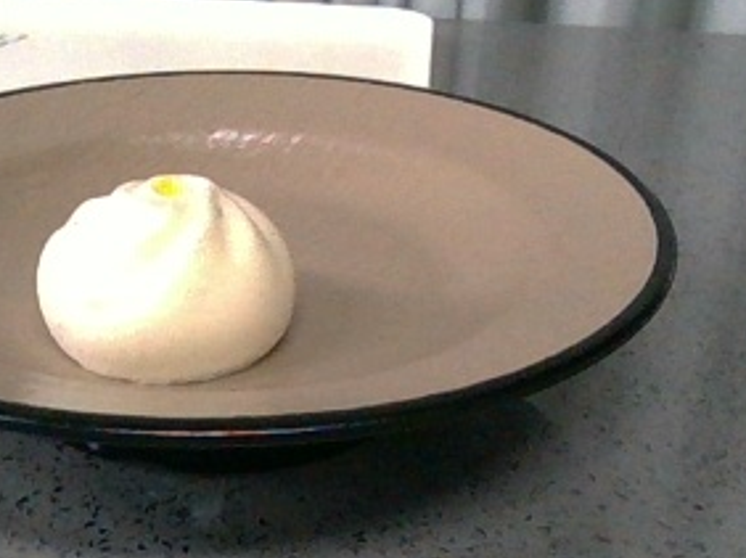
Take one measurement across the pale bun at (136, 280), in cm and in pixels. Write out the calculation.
Actual size ~ 5.7 cm
Edges: (35, 280), (294, 280)
Size in the image = 294 - 35 = 259 px
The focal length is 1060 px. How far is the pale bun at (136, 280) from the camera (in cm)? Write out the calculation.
Depth = focal length * actual size / size in the image = 1060 * 5.7 / 259 = 23.3 cm
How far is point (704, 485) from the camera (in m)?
0.243
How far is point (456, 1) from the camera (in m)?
0.681
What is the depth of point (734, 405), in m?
0.274
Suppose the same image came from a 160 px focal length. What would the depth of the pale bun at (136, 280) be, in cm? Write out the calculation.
Depth = focal length * actual size / size in the image = 160 * 5.7 / 259 = 3.5 cm
